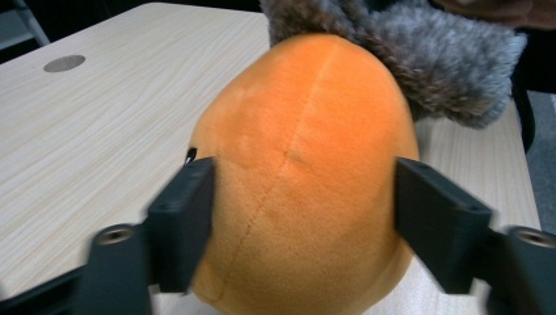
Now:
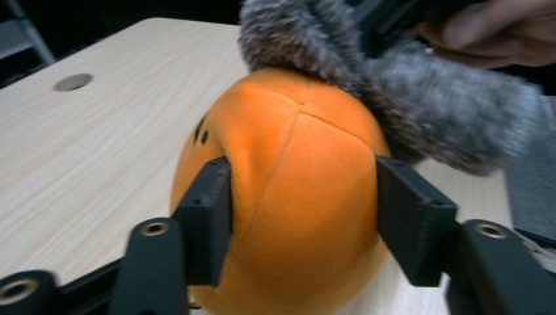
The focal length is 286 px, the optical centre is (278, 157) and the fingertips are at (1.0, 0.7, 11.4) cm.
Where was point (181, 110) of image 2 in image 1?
[176, 92]
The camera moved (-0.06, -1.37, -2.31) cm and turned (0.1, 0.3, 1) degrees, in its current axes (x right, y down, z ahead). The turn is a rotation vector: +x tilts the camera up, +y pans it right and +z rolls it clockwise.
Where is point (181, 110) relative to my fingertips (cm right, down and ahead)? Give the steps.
Same point in image 1: (176, 92)
Lens distortion: small
With the camera's turn undone = (176, 92) rotated by (-0.1, -0.3, -1) degrees = (173, 94)
Parallax in y = 94 - 110 = -16 px
Pixels from centre = 94 - 157 = -63 px
Depth = (focal length · move down - pixels from centre · move ahead) / parallax = (286 · (-1.37) - (-63) · (-2.31)) / (-16) = (-391.82 - 145.53) / (-16) = -537.35 / (-16) = 33.6 cm
Right of the camera = (x - centre x) · depth / focal length = (181 - 278) · 33.6 / 286 = -11.4 cm
Down from the camera = (y - centre y) · depth / focal length = (110 - 157) · 33.6 / 286 = -5.5 cm
Offset = (right, down, depth) - fingertips = (-11.4, -5.5, 33.6) - (1.0, 0.7, 11.4) = (-12.4, -6.2, 22.2) cm
Between the fingers? no
